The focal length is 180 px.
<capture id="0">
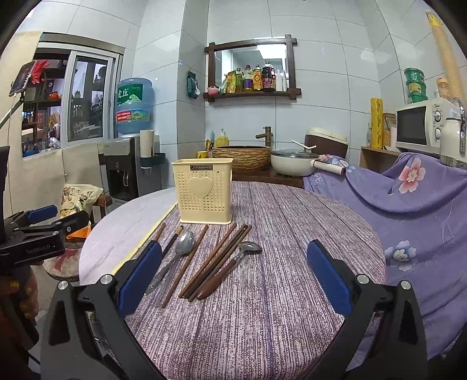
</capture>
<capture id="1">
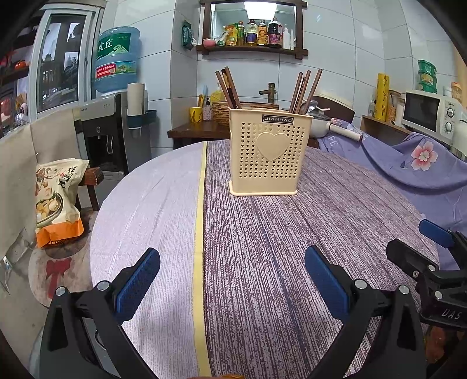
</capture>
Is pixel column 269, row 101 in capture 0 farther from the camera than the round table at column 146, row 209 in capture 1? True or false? true
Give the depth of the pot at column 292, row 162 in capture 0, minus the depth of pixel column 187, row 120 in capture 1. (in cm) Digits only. -20.9
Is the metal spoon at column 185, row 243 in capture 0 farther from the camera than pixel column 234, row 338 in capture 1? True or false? true
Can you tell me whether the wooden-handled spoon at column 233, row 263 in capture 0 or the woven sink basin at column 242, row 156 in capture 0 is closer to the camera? wooden-handled spoon
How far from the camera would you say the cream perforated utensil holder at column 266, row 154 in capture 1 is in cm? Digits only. 28.9
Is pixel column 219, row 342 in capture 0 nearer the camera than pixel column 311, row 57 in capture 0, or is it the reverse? pixel column 219, row 342 in capture 0
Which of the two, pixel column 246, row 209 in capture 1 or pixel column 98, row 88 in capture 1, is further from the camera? pixel column 98, row 88 in capture 1
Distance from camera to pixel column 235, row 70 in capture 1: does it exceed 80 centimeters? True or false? true
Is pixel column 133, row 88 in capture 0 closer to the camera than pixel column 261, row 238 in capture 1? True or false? false
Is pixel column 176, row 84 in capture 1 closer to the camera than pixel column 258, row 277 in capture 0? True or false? false
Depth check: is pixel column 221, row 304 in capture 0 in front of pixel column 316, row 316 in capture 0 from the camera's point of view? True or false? false
